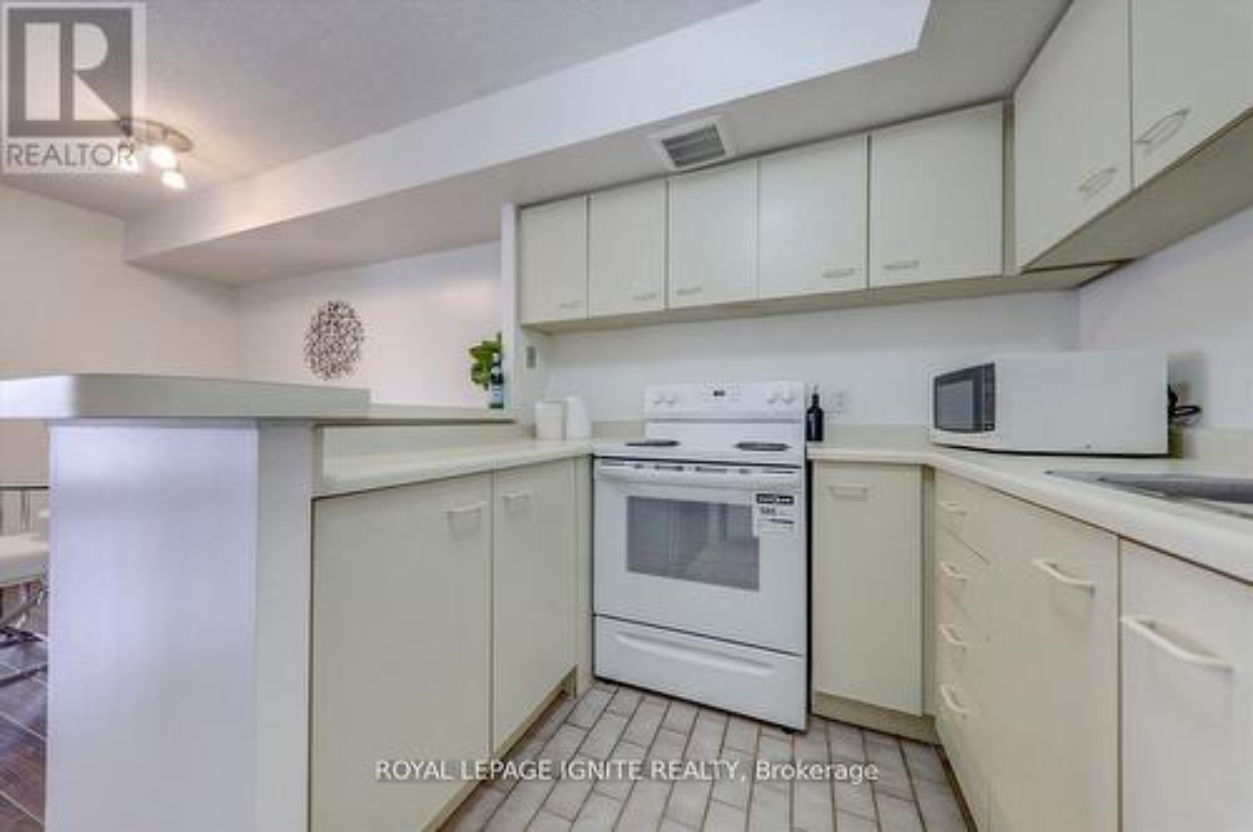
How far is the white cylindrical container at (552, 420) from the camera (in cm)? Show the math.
Opposite edges: (550, 399), (550, 440)
Actual span ~ 18.6 cm
Apparent span = 440 - 399 = 41 px
Focal length ~ 470 px
Depth = focal length * actual span / apparent span = 470 * 18.6 / 41 = 213.2 cm
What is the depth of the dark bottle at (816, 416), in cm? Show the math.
Opposite edges: (814, 389), (814, 443)
Actual span ~ 21.8 cm
Apparent span = 443 - 389 = 54 px
Depth = focal length * actual span / apparent span = 470 * 21.8 / 54 = 189.7 cm
